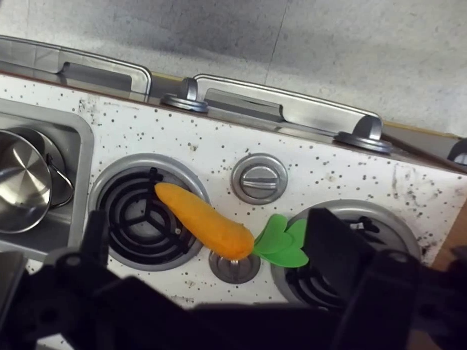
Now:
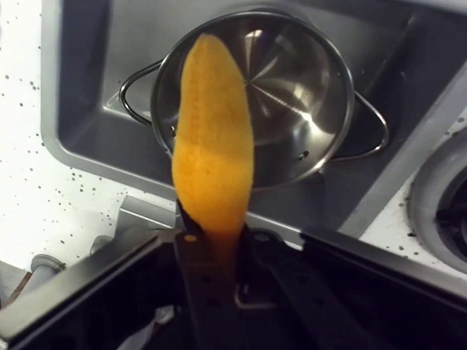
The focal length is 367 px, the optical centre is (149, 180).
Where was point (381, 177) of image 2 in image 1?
[72, 212]
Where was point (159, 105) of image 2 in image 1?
out of view
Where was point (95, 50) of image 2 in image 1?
out of view
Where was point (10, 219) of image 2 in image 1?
out of view
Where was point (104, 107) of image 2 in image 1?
out of view
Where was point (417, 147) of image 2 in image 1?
[82, 193]
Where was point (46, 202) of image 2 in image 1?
out of view
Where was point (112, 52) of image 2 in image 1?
out of view
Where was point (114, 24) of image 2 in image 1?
out of view
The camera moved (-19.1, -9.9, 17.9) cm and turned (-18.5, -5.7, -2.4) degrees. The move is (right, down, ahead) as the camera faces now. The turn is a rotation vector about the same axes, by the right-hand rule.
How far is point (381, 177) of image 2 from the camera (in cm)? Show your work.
Same point in image 1: (72, 212)
Lens distortion: small
Corrected for the turn = (72, 212) rotated by (18.5, 5.7, 2.4) degrees = (110, 90)
Disparity in x = 110 − 381 = -271 px
Pixels from centre = 110 − 149 = -39 px
Depth = (focal length × move right − pixels from centre × move ahead) ÷ disparity = (367 × (-19.1) − (-39) × 17.9) ÷ (-271) = (-7009.7 − (-698.1)) ÷ (-271) = -6311.6 ÷ (-271) = 23.3 cm
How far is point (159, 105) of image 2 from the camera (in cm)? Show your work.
Same point in image 1: out of view, so can't triangulate
Depth ≈ 25.4 cm
